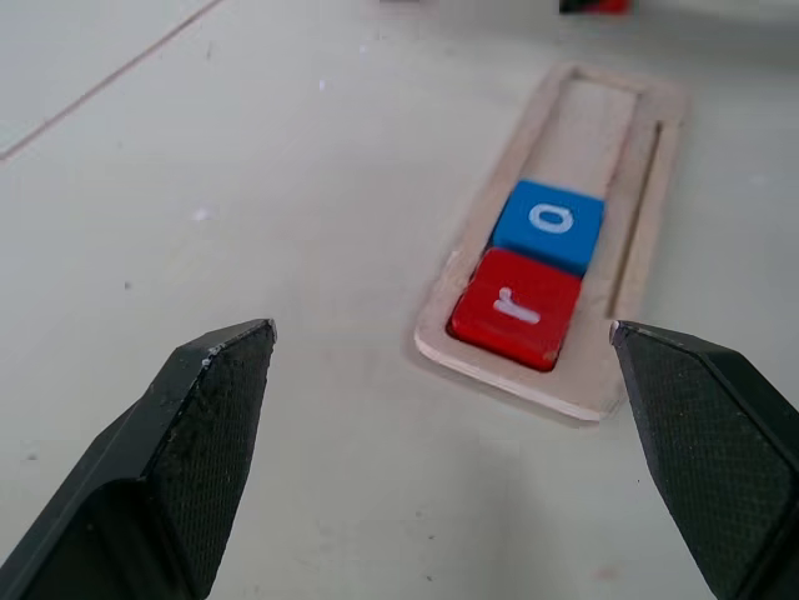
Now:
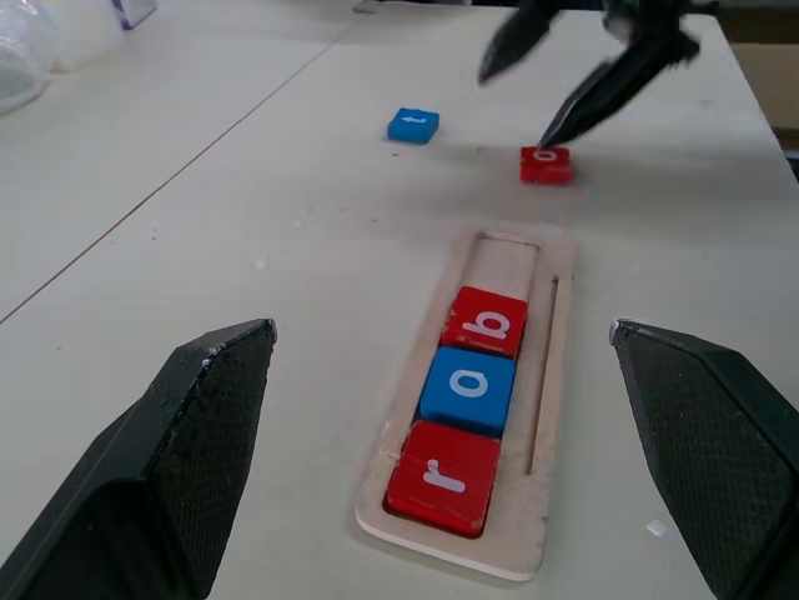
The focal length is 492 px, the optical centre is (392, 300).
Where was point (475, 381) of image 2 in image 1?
[558, 217]
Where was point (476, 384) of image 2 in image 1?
[559, 220]
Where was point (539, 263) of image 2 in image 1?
[640, 109]
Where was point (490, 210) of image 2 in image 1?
[585, 51]
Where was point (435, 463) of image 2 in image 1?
[507, 291]
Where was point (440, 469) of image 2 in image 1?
[512, 298]
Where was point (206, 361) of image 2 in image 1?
on the gripper
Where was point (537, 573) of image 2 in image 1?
[610, 413]
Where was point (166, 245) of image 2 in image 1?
[219, 59]
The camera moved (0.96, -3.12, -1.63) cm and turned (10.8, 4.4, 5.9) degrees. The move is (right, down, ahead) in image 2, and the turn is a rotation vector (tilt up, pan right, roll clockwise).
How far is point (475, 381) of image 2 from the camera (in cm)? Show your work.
Same point in image 1: (558, 217)
Lens distortion: small
With the camera's turn undone = (558, 217) rotated by (-10.8, -4.4, -5.9) degrees = (510, 297)
Parallax in y = 297 - 381 = -84 px
Pixels from centre = 297 - 300 = -3 px
Depth = (focal length × move down - pixels from centre × move ahead) / parallax = (492 × (-3.12) - (-3) × (-1.63)) / (-84) = (-1535.04 - 4.89) / (-84) = -1539.93 / (-84) = 18.3 cm
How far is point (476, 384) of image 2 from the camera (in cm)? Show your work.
Same point in image 1: (559, 220)
Lens distortion: small
With the camera's turn undone = (559, 220) rotated by (-10.8, -4.4, -5.9) degrees = (512, 300)
Parallax in y = 300 - 384 = -84 px
Pixels from centre = 300 - 300 = 0 px
Depth = (focal length × move down - pixels from centre × move ahead) / parallax = (492 × (-3.12) - 0 × (-1.63)) / (-84) = (-1535.04 - 0) / (-84) = -1535.04 / (-84) = 18.3 cm
